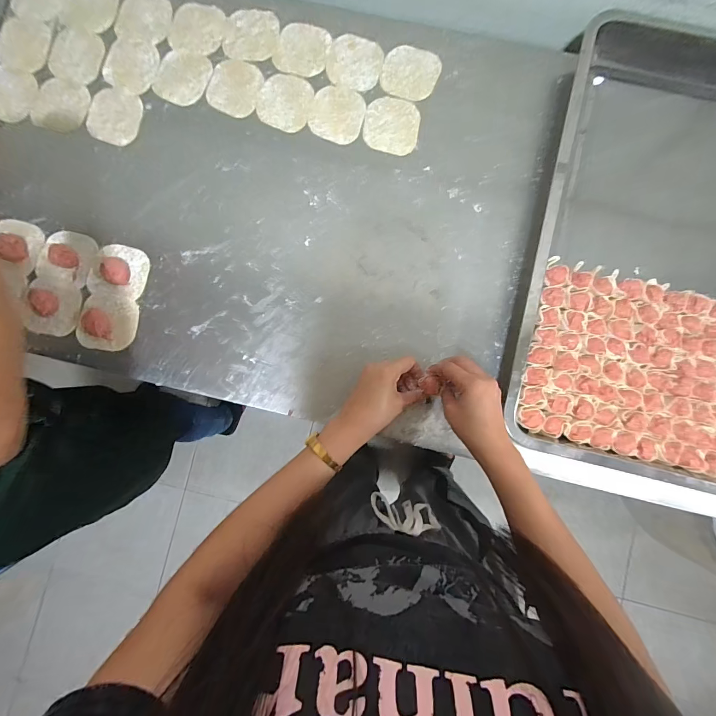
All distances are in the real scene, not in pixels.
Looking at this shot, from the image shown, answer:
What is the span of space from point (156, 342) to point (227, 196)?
231 mm

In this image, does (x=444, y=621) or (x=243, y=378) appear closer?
(x=444, y=621)

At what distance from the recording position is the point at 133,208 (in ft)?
1.630

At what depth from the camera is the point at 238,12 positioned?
0.516 m

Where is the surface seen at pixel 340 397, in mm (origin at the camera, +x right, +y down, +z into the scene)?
(-25, 55, 478)

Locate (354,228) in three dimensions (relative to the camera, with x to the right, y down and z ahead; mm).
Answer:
(-6, -185, 492)

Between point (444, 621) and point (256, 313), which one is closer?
point (444, 621)

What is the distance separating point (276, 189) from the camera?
1.642ft

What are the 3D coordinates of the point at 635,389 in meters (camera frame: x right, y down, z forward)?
(0.356, 0.041, 0.443)

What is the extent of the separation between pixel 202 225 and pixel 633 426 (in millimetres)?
633

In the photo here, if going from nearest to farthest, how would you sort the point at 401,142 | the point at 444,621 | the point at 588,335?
1. the point at 444,621
2. the point at 588,335
3. the point at 401,142

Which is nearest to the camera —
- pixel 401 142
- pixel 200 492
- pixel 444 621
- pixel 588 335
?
pixel 444 621

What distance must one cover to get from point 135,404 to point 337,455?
20.16 inches

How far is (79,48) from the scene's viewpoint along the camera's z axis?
0.507m

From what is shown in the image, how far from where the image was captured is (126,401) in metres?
0.660

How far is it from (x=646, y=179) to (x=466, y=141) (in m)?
0.363

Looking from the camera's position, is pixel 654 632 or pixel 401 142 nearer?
pixel 401 142

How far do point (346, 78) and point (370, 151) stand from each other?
11.6 centimetres

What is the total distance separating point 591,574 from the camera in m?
0.313

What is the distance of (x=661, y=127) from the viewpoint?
572 millimetres

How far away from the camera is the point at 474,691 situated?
0.158m

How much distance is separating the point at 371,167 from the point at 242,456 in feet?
3.696

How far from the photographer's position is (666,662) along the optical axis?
4.133 ft
